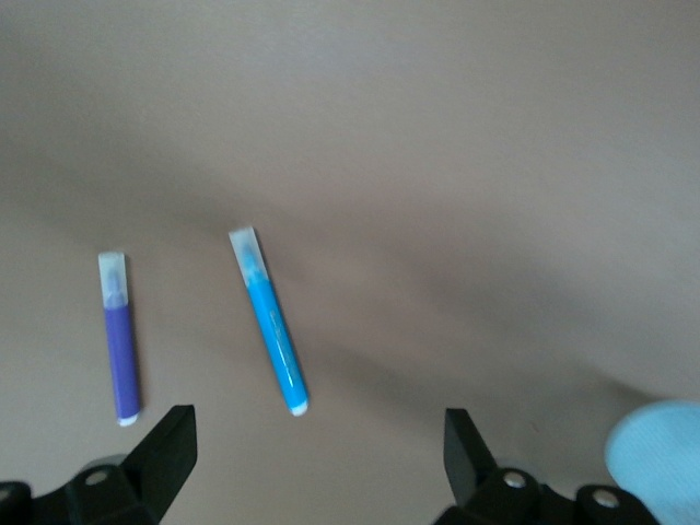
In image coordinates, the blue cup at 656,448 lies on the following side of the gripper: right.
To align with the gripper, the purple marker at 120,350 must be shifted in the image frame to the right.
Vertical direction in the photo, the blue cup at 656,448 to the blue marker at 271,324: up.
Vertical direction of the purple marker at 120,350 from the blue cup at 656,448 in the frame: up
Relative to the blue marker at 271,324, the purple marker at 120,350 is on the left in the image.
